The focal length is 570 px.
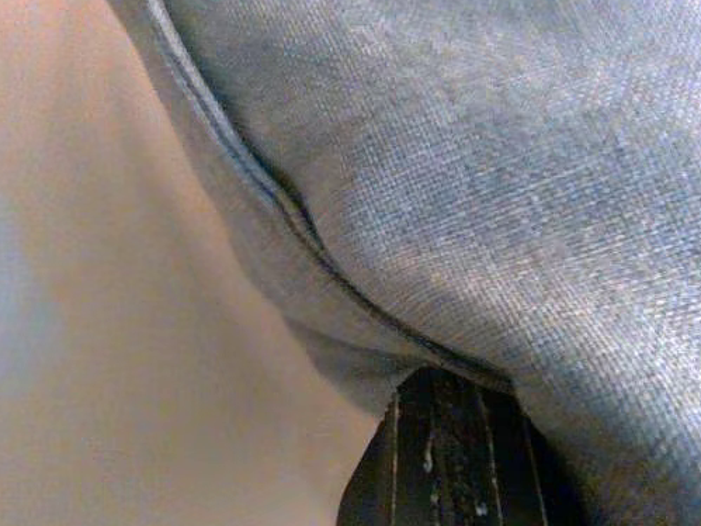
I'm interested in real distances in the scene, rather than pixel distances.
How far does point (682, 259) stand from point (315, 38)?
5.9 cm

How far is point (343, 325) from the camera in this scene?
9.2 centimetres

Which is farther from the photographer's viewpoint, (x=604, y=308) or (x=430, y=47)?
(x=430, y=47)

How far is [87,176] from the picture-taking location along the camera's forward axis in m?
0.212

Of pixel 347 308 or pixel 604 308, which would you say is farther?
pixel 347 308

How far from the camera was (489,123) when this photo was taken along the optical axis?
0.074m

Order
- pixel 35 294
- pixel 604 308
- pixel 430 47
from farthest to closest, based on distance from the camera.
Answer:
1. pixel 35 294
2. pixel 430 47
3. pixel 604 308

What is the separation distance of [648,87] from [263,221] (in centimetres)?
5.8

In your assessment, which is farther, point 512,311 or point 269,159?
point 269,159

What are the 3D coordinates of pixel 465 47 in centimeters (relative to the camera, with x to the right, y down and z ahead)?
(1.7, -3.1, 8.4)

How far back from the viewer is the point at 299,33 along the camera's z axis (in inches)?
3.51

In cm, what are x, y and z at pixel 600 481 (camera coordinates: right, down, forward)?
(2.8, 2.5, 6.3)

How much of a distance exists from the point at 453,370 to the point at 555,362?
19 mm

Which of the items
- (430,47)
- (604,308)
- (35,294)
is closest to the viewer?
(604,308)

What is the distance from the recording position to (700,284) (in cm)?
6.4

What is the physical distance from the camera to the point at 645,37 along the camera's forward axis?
82 millimetres

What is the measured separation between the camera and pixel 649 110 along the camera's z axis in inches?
2.90

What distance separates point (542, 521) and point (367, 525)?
0.066ft

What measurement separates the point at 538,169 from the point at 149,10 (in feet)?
0.239

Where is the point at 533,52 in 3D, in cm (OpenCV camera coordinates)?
(2.6, -3.0, 8.2)

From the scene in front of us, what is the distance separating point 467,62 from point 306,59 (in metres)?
0.024

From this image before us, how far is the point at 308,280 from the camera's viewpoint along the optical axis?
0.312 ft

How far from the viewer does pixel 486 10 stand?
8.8 centimetres
